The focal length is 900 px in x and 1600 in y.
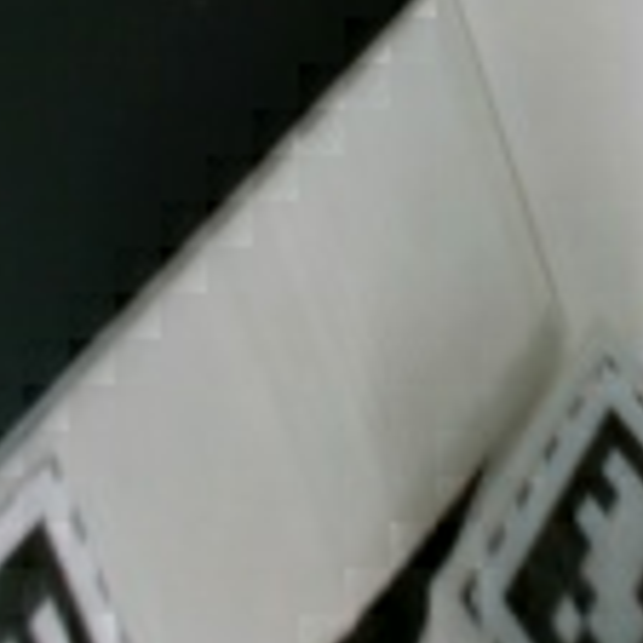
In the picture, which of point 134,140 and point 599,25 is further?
point 134,140

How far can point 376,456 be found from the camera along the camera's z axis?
107mm

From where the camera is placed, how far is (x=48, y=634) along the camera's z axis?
10.8 centimetres

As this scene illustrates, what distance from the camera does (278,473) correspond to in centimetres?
10.7

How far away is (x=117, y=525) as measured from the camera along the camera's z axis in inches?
4.20

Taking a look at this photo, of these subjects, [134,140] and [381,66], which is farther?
[134,140]

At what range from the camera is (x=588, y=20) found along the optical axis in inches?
4.31

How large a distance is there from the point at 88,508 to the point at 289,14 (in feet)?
0.158

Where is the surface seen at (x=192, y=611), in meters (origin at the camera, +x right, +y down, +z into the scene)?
(-0.015, 0.019, 0.108)

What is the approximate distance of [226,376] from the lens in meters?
0.106

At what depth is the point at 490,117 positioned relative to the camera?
109 millimetres

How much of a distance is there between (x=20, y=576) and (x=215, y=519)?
2.1 cm

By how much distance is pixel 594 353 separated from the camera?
10.6cm

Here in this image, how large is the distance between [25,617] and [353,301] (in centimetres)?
4.1

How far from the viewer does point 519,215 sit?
111 mm

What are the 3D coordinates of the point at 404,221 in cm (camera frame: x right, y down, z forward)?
(1.0, -0.7, 10.6)

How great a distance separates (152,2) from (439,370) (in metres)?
0.052

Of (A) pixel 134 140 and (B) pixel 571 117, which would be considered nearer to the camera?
(B) pixel 571 117

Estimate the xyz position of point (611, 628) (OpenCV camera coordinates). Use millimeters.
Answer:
(30, 18, 92)

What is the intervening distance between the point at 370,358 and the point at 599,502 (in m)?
0.028
